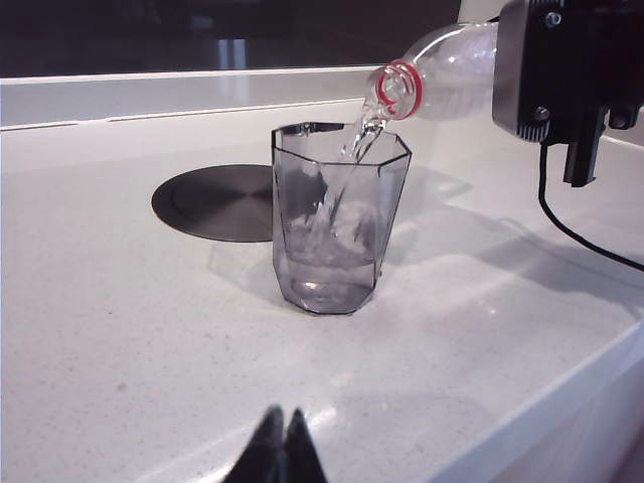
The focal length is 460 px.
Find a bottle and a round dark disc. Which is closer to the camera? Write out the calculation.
Bottle: pixel (444, 77), depth ≈ 26.6 cm
Round dark disc: pixel (222, 203), depth ≈ 41.1 cm
Comparison: 26.6 < 41.1
Closer to the camera: bottle
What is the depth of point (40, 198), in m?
0.394
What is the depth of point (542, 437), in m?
0.255
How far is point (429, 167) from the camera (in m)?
0.544
